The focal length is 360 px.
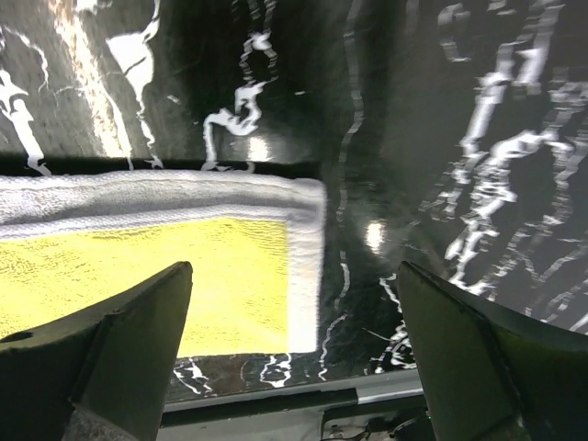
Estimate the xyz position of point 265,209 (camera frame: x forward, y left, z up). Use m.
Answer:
(0.167, 0.015, 0.007)

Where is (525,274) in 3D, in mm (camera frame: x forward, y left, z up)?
(244, -156, -34)

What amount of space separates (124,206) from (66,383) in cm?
10.4

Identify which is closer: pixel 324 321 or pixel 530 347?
pixel 530 347

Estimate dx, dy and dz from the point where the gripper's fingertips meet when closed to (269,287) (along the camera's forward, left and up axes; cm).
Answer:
(4.6, 1.3, -1.4)

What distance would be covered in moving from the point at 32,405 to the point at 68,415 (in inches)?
0.44

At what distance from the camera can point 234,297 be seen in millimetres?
203

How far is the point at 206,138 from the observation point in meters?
0.149

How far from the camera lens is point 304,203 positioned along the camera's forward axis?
0.544 feet

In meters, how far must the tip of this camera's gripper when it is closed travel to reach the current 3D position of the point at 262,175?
0.044

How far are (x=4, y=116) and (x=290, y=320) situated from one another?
15.8cm

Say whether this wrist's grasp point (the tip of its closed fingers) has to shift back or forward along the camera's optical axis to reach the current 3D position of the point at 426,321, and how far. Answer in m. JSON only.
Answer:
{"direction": "back", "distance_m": 0.032}

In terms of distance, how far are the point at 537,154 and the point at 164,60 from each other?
0.587 feet

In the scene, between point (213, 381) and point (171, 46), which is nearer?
point (171, 46)

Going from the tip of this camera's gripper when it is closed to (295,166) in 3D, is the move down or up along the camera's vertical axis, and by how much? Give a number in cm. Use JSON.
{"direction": "up", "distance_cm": 4.6}

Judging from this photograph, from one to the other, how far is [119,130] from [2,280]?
9.0cm

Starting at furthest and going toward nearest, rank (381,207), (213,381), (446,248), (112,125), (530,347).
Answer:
1. (213,381)
2. (446,248)
3. (381,207)
4. (112,125)
5. (530,347)

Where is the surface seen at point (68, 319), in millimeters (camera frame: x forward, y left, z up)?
(89, 57, -24)

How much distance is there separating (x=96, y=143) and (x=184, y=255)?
6.5 cm

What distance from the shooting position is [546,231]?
0.220 metres

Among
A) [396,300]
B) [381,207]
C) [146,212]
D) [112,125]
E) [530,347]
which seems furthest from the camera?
[396,300]

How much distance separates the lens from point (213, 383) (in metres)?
0.274

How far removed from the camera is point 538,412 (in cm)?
6.5

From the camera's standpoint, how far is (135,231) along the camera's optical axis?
16.2 centimetres

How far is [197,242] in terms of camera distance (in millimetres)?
175

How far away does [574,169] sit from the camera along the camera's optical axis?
19.0 centimetres

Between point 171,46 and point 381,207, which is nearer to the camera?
point 171,46
